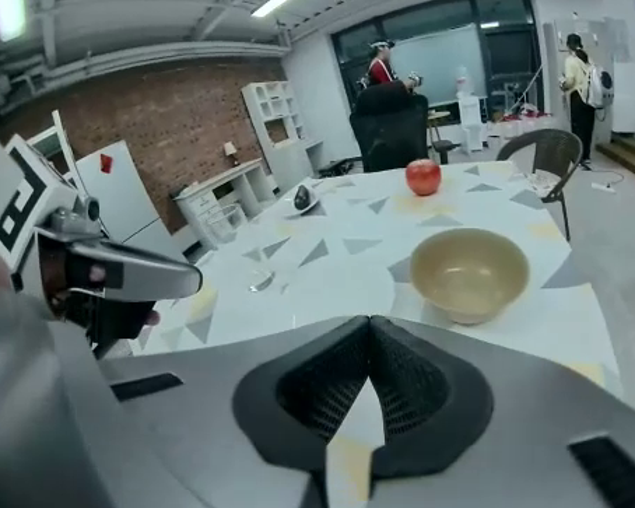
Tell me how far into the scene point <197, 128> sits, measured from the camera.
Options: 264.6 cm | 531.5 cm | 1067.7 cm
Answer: 264.6 cm
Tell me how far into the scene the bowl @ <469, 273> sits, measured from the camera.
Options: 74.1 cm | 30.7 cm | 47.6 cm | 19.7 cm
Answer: 19.7 cm
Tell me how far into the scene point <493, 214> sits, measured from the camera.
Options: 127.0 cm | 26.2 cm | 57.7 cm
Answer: 26.2 cm
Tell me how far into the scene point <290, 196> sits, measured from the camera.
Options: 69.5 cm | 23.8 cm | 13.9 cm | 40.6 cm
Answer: 69.5 cm
